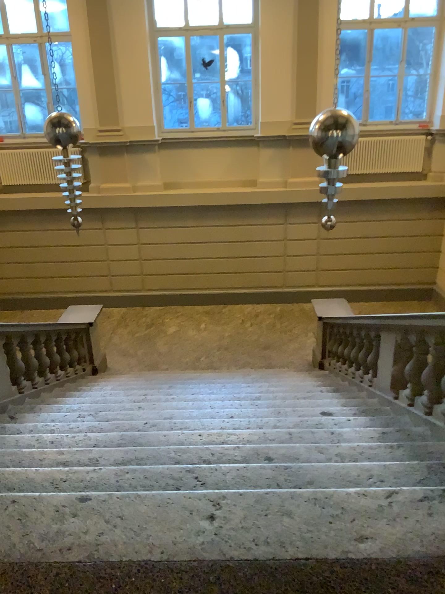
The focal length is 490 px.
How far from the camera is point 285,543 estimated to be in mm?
1816

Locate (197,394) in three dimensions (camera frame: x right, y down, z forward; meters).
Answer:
(-0.23, 0.99, 4.68)

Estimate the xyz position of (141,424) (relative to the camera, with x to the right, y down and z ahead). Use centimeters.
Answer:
(-57, 95, 348)

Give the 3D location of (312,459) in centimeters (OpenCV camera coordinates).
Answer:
(47, 87, 254)

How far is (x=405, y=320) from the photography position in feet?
11.4

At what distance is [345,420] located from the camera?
11.2 ft

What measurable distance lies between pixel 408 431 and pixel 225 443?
3.69 ft

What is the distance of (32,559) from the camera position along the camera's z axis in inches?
70.0

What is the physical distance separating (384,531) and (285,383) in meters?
3.14

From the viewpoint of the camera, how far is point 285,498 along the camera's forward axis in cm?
206

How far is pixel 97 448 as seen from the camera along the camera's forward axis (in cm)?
286

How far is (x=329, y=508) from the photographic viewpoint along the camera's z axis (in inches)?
78.0

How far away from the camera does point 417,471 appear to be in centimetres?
233

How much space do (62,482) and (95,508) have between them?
13.6 inches

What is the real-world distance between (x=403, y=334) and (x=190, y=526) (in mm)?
2456

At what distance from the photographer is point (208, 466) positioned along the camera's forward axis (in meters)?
2.50
